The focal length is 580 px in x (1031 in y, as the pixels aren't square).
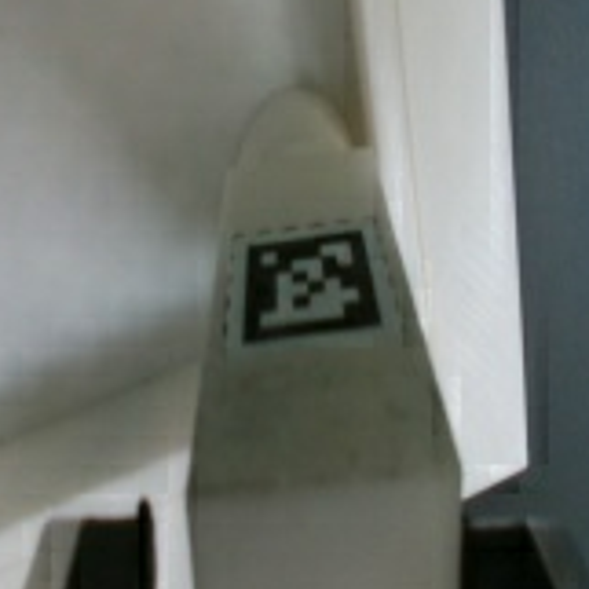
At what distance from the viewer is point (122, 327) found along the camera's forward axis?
0.158 metres

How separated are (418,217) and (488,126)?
0.69 inches

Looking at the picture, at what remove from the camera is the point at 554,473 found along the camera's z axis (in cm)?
18.2

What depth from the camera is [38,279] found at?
0.499 ft

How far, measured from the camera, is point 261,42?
0.140m

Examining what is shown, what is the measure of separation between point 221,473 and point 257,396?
0.40 inches

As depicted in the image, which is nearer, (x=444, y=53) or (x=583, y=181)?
(x=444, y=53)

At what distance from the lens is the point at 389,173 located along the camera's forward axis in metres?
0.124

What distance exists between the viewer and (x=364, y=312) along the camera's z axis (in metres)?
0.085

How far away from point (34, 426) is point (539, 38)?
0.149 meters

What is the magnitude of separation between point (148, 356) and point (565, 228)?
0.117 meters

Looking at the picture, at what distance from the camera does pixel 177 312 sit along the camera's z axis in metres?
0.157

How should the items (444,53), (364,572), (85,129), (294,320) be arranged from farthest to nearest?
1. (85,129)
2. (444,53)
3. (294,320)
4. (364,572)

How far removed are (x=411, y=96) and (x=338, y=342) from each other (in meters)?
0.051

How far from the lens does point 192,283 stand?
156 millimetres

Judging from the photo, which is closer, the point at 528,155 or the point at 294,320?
the point at 294,320

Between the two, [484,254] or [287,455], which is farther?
[484,254]

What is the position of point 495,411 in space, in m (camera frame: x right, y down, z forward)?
(0.048, 0.016, 0.142)

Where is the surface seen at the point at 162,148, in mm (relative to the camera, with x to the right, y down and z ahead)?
(-34, -21, 145)

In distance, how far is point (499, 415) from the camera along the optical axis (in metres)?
0.142

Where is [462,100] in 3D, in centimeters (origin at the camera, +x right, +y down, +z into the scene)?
(3.5, -2.3, 12.1)

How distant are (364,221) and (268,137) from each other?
39 mm

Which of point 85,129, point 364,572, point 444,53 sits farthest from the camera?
point 85,129
